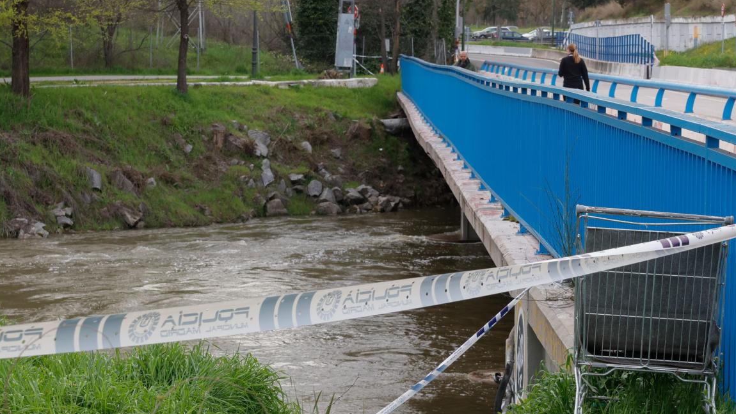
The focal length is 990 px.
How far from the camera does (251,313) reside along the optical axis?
4222 mm

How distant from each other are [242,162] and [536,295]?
23.3m

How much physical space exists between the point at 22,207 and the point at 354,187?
1063 cm

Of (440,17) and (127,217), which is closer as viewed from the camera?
(127,217)

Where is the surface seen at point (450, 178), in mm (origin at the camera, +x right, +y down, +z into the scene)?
(1382, -483, 16579)

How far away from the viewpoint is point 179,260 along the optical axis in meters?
20.0

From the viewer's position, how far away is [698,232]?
447cm

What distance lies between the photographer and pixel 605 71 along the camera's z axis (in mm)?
45864

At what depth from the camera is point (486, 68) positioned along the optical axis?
38.2m

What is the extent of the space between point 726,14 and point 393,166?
31755 mm

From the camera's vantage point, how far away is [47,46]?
40700 mm

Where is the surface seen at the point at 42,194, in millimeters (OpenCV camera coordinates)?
(-8154, -319, 24541)

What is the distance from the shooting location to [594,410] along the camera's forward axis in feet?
16.2

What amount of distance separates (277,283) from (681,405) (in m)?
12.9

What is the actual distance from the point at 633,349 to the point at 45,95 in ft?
85.1

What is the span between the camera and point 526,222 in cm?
1008

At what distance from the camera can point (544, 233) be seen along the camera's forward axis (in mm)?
8949

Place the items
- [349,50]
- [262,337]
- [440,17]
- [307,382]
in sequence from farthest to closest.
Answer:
[440,17], [349,50], [262,337], [307,382]

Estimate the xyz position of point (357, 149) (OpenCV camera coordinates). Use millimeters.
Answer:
(-359, -1944, 33342)

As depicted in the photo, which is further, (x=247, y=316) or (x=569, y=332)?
(x=569, y=332)

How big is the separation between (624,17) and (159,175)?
59385mm

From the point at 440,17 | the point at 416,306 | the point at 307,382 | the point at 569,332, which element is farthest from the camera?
the point at 440,17

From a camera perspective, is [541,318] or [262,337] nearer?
[541,318]
